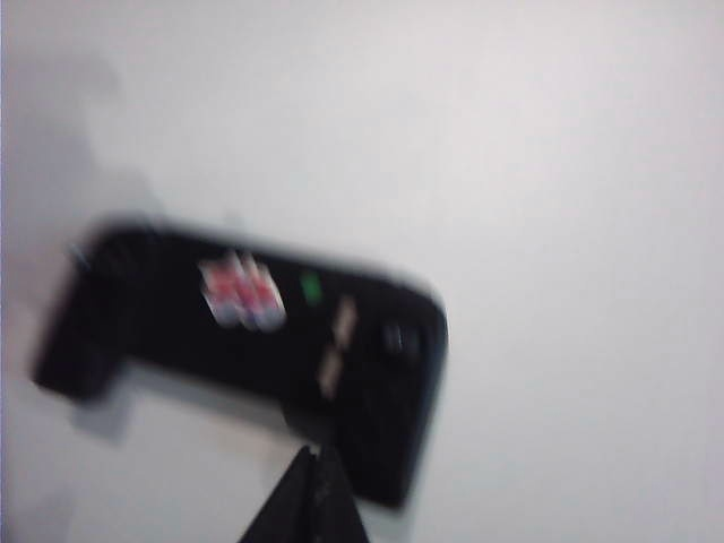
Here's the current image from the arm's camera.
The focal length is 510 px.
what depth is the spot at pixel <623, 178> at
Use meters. About 0.257 meters from the camera.
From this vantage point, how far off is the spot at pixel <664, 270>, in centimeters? Estimated at 24.5 centimeters.
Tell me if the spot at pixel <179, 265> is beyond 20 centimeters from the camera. yes
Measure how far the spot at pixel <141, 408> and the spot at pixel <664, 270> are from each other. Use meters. approx 0.292 meters
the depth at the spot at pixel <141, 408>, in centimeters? Somewhere near 30.5 centimeters.
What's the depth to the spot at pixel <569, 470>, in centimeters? Maybe 24.3 centimeters.
